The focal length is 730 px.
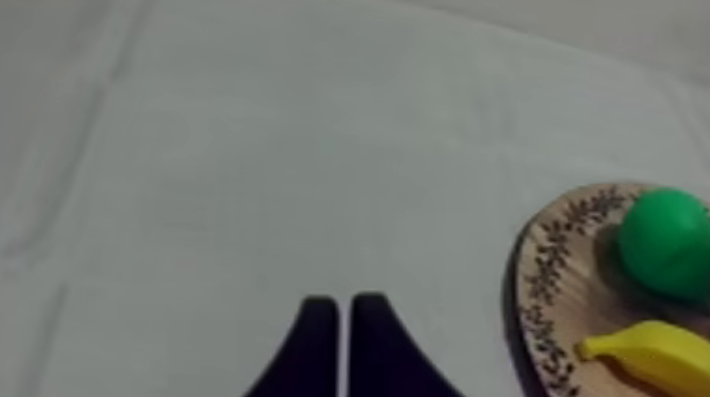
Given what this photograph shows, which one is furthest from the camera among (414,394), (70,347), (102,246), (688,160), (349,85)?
(688,160)

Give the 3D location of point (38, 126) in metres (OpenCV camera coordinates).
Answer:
(-0.191, -0.042, 0.408)

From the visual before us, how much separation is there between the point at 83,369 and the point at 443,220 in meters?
0.242

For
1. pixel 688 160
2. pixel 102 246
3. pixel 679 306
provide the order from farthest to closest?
1. pixel 688 160
2. pixel 679 306
3. pixel 102 246

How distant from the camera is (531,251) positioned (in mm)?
434

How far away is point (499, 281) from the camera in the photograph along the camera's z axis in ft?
1.389

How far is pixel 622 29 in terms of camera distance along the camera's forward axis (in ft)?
2.363

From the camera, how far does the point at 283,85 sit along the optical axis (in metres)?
0.521

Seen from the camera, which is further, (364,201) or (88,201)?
(364,201)

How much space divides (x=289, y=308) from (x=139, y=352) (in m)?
0.081

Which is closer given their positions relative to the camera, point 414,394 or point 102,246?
point 414,394

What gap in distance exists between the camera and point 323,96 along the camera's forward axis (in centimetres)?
52.6

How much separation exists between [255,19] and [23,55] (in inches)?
7.96

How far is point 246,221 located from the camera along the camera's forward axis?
15.91 inches

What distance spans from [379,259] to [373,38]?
0.879ft

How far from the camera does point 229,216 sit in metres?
0.404

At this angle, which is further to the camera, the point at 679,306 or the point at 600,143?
the point at 600,143

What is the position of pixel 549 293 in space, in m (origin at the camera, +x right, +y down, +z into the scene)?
(0.115, 0.057, 0.416)

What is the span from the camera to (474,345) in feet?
1.239

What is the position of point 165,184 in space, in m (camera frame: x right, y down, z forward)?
(-0.108, -0.007, 0.406)

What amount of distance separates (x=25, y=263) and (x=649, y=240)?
35.9 cm

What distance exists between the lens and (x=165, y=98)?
1.533ft

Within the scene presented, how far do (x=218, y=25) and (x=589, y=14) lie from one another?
385 mm
